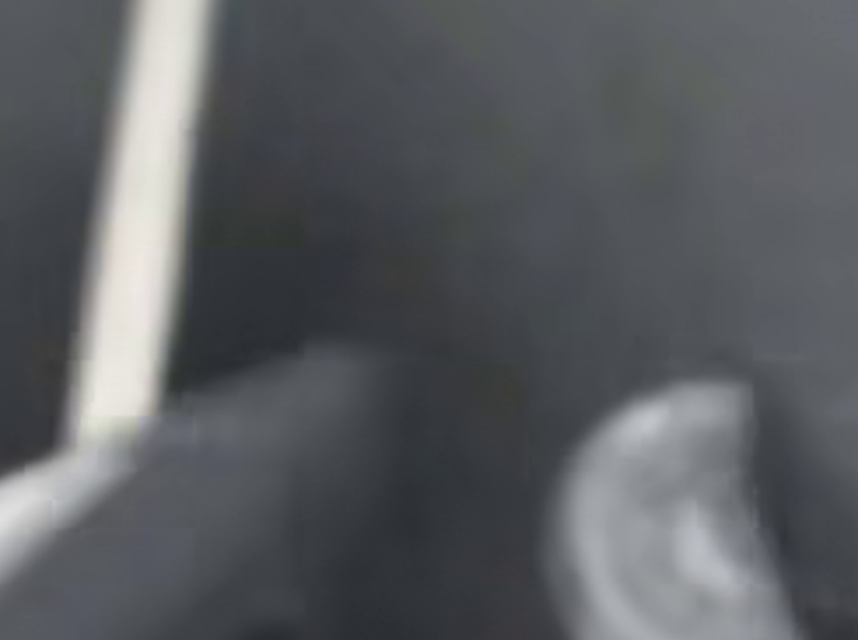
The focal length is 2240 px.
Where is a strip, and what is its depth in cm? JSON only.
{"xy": [152, 110], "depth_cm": 32.0}
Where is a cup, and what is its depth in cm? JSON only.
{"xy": [677, 561], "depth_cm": 27.4}
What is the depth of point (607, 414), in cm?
30.7
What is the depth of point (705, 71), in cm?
34.6
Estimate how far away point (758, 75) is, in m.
0.348
